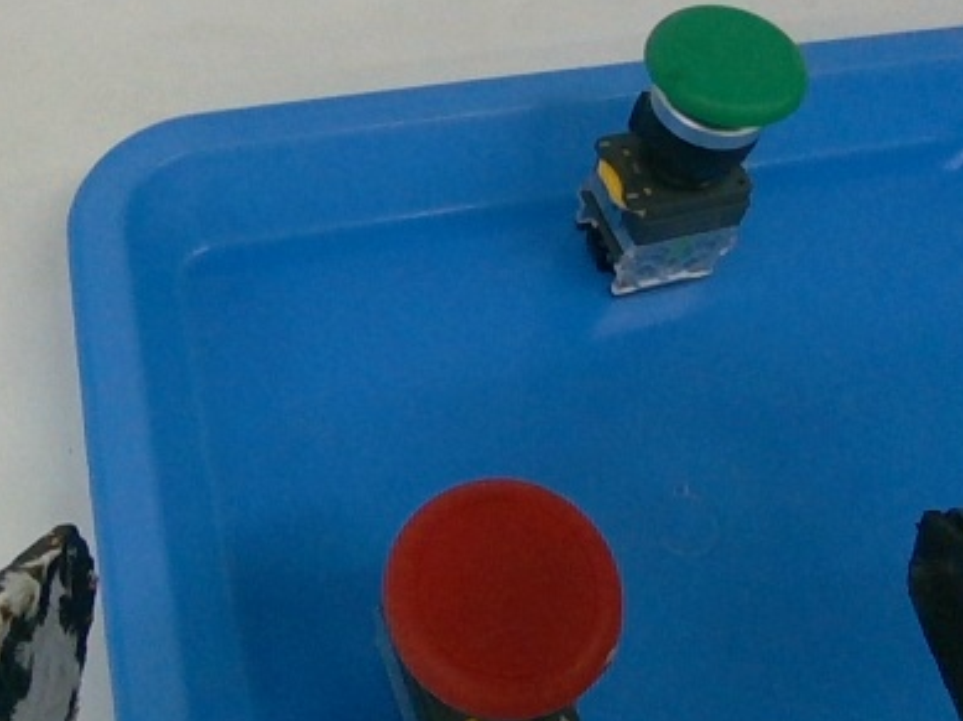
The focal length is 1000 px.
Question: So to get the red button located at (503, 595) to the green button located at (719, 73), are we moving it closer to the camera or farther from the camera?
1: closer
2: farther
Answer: 2

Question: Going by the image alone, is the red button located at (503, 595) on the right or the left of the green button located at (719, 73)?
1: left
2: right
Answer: 1

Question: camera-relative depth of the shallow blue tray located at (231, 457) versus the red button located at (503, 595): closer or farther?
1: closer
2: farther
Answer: 2

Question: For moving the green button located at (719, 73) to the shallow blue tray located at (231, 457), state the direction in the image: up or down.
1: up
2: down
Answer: 2

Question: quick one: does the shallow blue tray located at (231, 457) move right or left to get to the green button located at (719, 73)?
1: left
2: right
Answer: 2

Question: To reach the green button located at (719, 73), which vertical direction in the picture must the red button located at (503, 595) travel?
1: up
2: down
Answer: 1

